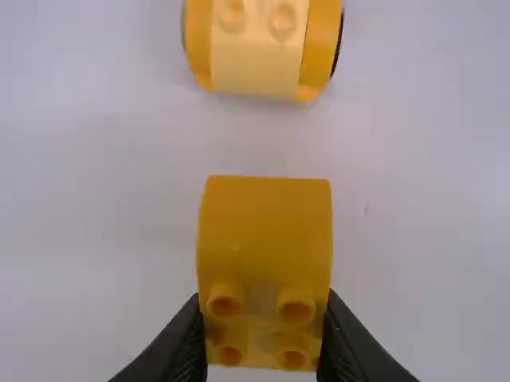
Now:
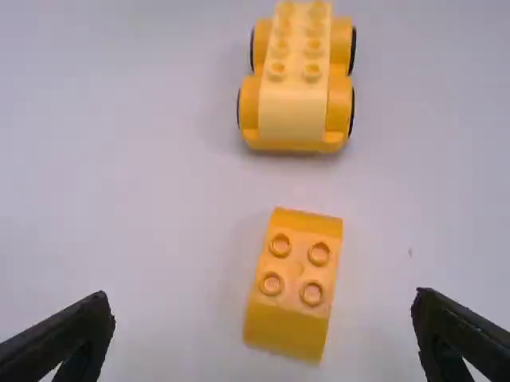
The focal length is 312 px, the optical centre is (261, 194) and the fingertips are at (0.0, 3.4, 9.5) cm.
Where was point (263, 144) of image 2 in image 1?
[218, 90]
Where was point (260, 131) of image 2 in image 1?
[215, 81]
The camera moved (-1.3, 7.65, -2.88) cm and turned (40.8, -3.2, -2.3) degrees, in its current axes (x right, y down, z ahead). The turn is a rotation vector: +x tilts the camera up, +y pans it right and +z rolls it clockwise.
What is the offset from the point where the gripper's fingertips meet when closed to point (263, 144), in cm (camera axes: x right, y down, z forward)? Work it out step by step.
In image 1: (218, 90)
Lens distortion: small
Corrected for the turn = (218, 90) rotated by (-40.8, 3.2, 2.3) degrees = (235, 321)
Parallax in y = 321 - 144 = 177 px
Pixels from centre = 321 - 194 = 127 px
Depth = (focal length · move down - pixels from centre · move ahead) / parallax = (312 · 7.65 - 127 · (-2.88)) / 177 = (2386.8 - (-365.76)) / 177 = 2752.56 / 177 = 15.6 cm
Right of the camera = (x - centre x) · depth / focal length = (263 - 261) · 15.6 / 312 = 0.1 cm
Down from the camera = (y - centre y) · depth / focal length = (144 - 194) · 15.6 / 312 = -2.5 cm
From the fingertips = (right, down, depth) - fingertips = (0.1, -2.5, 15.6) - (0.0, 3.4, 9.5) = (0.1, -5.9, 6.1) cm
Between the fingers? no
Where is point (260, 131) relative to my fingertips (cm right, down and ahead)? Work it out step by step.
In image 1: (215, 81)
Lens distortion: small
Corrected for the turn = (215, 81) rotated by (-40.8, 3.2, 2.3) degrees = (233, 312)
Parallax in y = 312 - 131 = 181 px
Pixels from centre = 312 - 194 = 118 px
Depth = (focal length · move down - pixels from centre · move ahead) / parallax = (312 · 7.65 - 118 · (-2.88)) / 181 = (2386.8 - (-339.84)) / 181 = 2726.64 / 181 = 15.1 cm
Right of the camera = (x - centre x) · depth / focal length = (260 - 261) · 15.1 / 312 = 0.0 cm
Down from the camera = (y - centre y) · depth / focal length = (131 - 194) · 15.1 / 312 = -3.0 cm
From the fingertips = (right, down, depth) - fingertips = (0.0, -3.0, 15.1) - (0.0, 3.4, 9.5) = (0.0, -6.4, 5.6) cm
Between the fingers? no
